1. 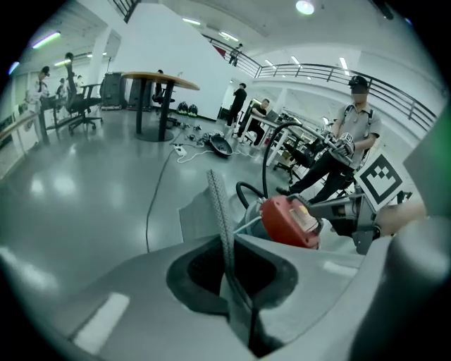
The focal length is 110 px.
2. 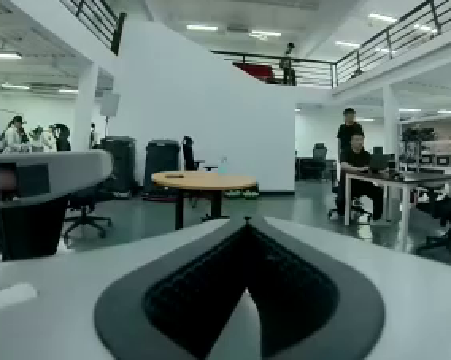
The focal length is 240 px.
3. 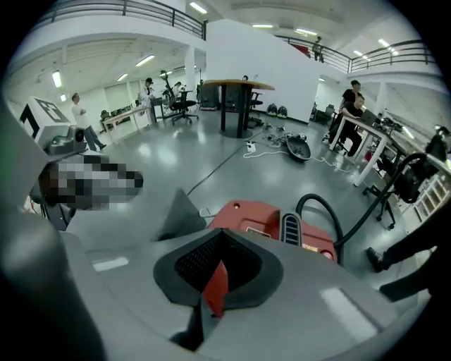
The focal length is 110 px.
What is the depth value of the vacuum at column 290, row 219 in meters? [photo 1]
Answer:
0.23 m
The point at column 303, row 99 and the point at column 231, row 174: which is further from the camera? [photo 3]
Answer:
the point at column 303, row 99
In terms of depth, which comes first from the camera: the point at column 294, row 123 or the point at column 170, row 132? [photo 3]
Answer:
the point at column 170, row 132
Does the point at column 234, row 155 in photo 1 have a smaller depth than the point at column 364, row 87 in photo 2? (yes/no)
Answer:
yes
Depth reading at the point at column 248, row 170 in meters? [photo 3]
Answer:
0.91 m
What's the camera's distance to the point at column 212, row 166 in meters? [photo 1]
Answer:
1.12 m
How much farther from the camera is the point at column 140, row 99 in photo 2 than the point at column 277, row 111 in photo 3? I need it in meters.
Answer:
1.54 m
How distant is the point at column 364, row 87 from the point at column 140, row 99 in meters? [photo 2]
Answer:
4.79 m
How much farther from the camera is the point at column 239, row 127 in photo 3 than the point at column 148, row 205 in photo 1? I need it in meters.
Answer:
0.81 m
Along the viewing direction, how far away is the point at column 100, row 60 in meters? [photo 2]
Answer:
3.75 m
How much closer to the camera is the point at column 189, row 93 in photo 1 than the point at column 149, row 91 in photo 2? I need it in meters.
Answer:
1.63 m
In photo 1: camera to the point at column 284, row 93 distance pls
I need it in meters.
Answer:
2.81 m
